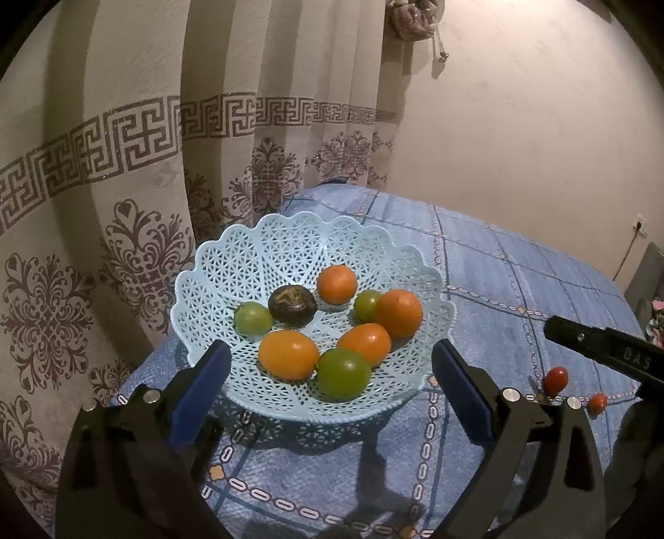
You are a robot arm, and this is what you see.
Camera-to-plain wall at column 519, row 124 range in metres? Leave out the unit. 0.727
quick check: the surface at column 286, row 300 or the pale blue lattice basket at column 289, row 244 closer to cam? surface at column 286, row 300
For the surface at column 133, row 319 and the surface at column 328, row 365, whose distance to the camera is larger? surface at column 133, row 319
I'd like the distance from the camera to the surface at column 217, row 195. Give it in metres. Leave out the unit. 0.265
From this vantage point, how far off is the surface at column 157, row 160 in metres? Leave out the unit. 0.143
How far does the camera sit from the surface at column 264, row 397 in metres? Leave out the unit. 0.141
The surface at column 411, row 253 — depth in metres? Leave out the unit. 0.241
